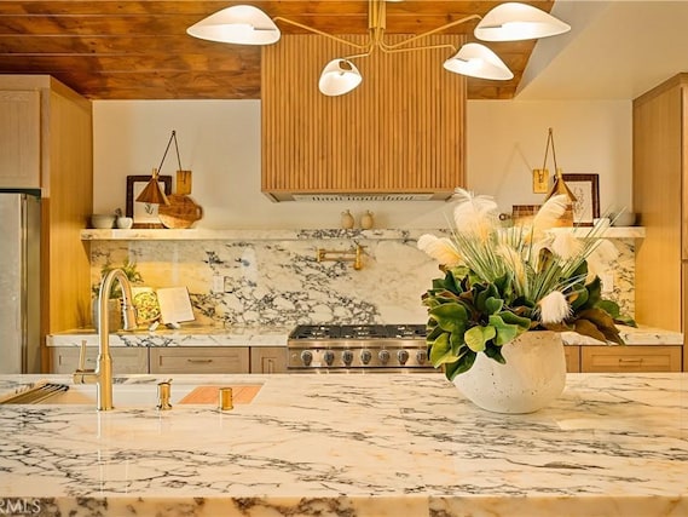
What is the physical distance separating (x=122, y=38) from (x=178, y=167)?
88cm

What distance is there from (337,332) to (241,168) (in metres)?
1.29

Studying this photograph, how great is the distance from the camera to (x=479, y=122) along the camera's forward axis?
4070 mm

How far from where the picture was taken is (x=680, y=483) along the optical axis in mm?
1054

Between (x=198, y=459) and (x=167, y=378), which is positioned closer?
(x=198, y=459)

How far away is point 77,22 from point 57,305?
1.60 meters

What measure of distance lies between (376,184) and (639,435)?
2.39 meters

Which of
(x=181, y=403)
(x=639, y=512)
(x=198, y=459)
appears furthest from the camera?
(x=181, y=403)

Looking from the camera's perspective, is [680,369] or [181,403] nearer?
[181,403]

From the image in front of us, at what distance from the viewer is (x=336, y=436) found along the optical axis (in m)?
1.35

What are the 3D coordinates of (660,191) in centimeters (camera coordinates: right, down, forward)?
(189, -40, 361)

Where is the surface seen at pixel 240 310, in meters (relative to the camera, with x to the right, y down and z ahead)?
(-0.69, 0.34, 4.07)

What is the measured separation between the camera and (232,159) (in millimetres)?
4104

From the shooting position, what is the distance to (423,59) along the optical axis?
3.51 metres

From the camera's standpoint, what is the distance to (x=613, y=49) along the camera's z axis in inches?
119

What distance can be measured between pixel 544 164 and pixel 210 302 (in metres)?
2.39

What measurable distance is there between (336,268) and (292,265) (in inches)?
11.7

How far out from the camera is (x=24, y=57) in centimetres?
369

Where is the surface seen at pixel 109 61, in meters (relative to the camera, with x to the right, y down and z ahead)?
(-1.41, -1.18, 3.72)

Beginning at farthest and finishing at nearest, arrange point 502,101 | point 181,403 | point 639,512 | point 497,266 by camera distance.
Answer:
point 502,101
point 181,403
point 497,266
point 639,512

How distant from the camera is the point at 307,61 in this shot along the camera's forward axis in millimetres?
3529

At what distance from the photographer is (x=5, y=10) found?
332cm

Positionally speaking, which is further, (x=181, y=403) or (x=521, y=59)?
(x=521, y=59)
